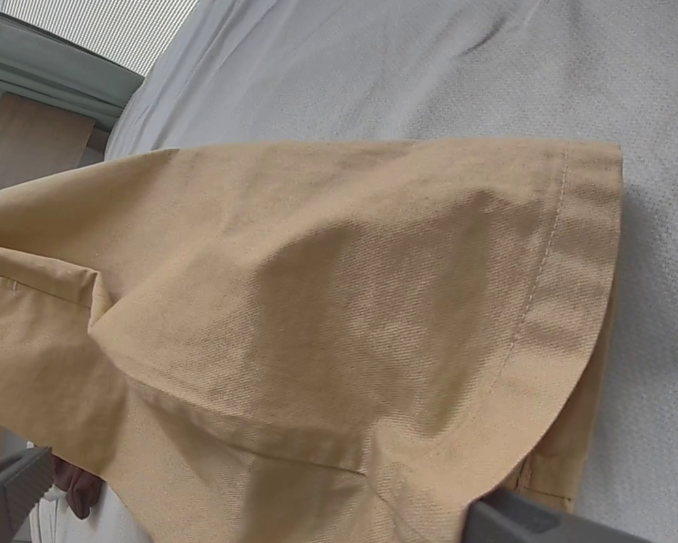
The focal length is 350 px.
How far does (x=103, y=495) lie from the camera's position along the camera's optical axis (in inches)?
12.23

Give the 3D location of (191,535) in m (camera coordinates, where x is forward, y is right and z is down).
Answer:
(0.113, -0.051, 0.108)

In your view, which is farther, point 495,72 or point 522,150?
point 495,72

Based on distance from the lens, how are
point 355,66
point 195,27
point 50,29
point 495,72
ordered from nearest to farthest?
point 495,72 → point 355,66 → point 195,27 → point 50,29

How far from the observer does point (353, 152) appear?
14.7 centimetres

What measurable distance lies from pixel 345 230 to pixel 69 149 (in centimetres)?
134.6

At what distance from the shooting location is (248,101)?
343mm

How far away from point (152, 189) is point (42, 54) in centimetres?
122.9

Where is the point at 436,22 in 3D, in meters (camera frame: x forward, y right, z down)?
(0.197, 0.069, -0.148)

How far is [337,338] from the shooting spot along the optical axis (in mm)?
106

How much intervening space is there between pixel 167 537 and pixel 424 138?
227 millimetres

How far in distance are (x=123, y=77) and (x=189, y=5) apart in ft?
1.145

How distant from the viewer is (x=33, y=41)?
0.742m

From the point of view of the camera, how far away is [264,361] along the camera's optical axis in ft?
0.335

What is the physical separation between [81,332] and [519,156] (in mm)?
219

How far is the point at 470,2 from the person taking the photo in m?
0.182

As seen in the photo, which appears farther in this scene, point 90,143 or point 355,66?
point 90,143

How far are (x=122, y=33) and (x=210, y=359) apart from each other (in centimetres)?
137.7

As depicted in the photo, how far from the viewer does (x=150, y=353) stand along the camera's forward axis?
0.112 m

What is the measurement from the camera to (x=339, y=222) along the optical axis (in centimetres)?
10.5

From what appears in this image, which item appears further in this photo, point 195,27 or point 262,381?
point 195,27

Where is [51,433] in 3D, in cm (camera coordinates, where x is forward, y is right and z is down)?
(13.9, -15.0, 9.3)

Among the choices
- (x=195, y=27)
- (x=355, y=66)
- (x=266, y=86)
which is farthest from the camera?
(x=195, y=27)
